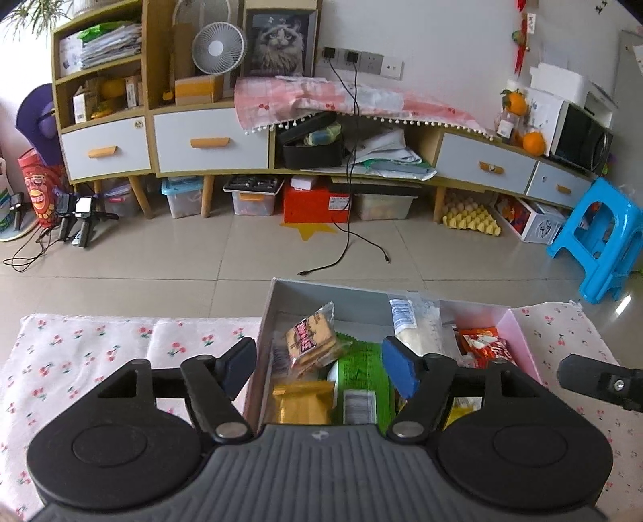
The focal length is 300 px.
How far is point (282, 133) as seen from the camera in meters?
0.823

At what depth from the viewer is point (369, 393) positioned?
189 mm

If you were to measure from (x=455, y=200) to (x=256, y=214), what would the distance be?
0.868 m

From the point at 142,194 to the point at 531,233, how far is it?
5.377 feet

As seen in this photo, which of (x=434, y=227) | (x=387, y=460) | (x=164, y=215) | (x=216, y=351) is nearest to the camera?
(x=387, y=460)

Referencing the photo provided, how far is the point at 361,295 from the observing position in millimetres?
270

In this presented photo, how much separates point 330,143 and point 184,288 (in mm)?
597

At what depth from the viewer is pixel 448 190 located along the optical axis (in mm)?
1262

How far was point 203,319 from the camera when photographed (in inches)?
11.01

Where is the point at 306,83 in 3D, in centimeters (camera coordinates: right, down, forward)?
(-4.0, -59.4, 79.9)

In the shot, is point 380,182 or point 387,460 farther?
point 380,182

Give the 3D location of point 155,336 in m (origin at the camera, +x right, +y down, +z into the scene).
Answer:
(-0.158, 0.061, 0.254)

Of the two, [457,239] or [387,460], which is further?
[457,239]

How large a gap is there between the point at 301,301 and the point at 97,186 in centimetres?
104.8

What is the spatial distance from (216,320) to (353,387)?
0.513ft

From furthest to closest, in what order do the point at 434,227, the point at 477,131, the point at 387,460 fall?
the point at 434,227 → the point at 477,131 → the point at 387,460

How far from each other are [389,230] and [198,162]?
698mm

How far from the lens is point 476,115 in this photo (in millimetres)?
1049

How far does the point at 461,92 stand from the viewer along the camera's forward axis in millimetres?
992

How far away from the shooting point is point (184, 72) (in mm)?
740

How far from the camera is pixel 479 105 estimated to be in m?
1.021

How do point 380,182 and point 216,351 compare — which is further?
point 380,182

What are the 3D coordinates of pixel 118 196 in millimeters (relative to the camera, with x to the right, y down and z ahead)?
(-739, -283, 901)
